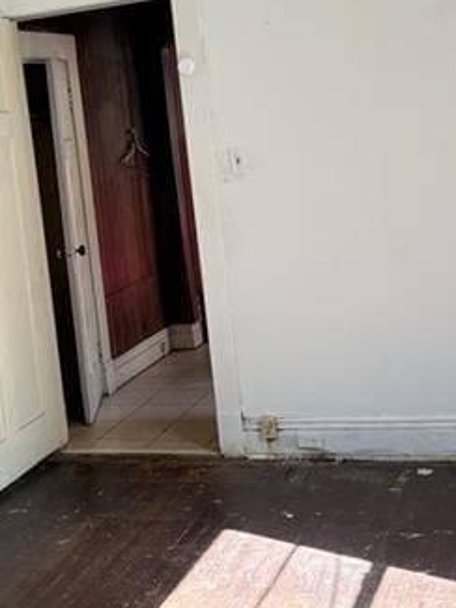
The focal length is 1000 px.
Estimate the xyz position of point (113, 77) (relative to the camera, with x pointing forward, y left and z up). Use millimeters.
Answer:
(6114, 716, 1415)

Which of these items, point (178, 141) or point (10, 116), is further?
point (178, 141)

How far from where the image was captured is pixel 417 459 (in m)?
4.23

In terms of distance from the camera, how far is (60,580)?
11.3 ft

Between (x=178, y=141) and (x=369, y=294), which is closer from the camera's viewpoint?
(x=369, y=294)

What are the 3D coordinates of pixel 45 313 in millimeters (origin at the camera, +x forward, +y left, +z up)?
(4628, 850, -42)

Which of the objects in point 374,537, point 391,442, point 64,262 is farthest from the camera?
point 64,262

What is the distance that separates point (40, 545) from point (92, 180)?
2.55 metres

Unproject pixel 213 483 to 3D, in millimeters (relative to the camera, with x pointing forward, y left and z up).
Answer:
(4183, 64, -722)

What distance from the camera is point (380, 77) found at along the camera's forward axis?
3.96m

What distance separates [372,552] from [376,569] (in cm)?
12

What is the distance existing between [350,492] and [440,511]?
0.37 meters

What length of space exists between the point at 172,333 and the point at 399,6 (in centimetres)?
331

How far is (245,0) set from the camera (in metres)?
4.02

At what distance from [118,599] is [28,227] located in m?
1.84

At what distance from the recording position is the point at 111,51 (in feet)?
20.0

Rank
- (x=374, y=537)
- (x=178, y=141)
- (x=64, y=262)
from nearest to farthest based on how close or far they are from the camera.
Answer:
(x=374, y=537)
(x=64, y=262)
(x=178, y=141)

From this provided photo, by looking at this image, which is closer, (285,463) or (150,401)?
(285,463)

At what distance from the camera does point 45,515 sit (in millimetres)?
4001

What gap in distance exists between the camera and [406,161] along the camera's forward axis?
400cm

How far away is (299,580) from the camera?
10.9 ft

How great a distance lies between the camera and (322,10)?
3955 mm

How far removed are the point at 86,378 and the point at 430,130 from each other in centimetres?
232
